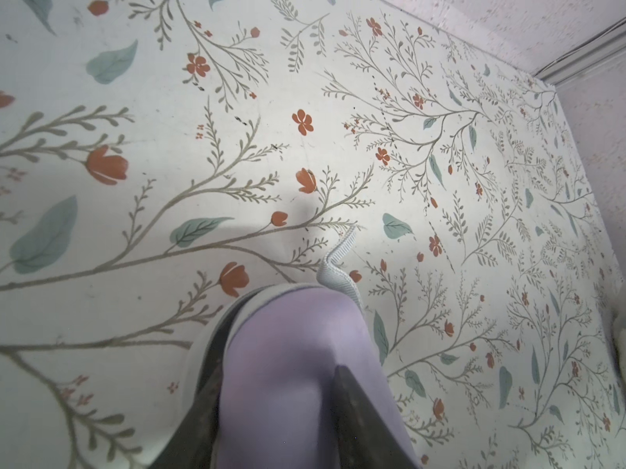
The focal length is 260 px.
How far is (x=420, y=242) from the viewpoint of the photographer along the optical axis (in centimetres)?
22.1

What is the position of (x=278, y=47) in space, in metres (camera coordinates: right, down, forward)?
(-0.025, -0.123, 0.181)

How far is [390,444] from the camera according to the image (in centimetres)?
6.3

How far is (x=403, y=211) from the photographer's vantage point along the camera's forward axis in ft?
0.715

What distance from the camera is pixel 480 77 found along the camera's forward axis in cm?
36.7

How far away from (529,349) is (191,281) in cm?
31.8

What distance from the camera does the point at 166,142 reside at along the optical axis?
126mm

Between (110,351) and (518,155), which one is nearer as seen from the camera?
(110,351)

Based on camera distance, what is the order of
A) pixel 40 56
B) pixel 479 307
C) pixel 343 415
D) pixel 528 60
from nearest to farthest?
pixel 343 415
pixel 40 56
pixel 479 307
pixel 528 60

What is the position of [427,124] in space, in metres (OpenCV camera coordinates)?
(0.110, -0.102, 0.268)

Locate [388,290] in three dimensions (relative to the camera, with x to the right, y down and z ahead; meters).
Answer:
(0.051, 0.037, 0.190)

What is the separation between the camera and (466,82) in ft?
1.117

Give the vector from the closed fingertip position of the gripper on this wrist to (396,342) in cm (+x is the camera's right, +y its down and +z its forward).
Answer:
(6.4, 1.8, 8.9)

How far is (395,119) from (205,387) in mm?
237

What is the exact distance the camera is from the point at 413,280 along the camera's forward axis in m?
0.207

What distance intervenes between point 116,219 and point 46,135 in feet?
0.141

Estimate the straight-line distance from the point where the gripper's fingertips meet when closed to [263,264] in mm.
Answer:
61

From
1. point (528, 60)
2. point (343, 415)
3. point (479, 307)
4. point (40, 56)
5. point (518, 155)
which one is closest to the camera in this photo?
point (343, 415)

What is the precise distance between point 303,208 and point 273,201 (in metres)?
0.020

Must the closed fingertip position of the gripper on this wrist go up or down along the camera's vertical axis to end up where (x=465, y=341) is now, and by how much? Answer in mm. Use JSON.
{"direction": "down", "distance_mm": 31}

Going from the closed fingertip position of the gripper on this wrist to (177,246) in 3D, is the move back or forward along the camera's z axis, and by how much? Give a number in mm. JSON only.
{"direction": "forward", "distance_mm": 25}

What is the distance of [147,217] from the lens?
115 mm

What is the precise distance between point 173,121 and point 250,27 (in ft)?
0.300

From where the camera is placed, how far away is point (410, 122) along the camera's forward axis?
0.827 feet

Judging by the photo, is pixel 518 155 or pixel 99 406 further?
pixel 518 155

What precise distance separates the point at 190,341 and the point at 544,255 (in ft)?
1.318

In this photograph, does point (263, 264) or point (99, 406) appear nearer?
point (99, 406)
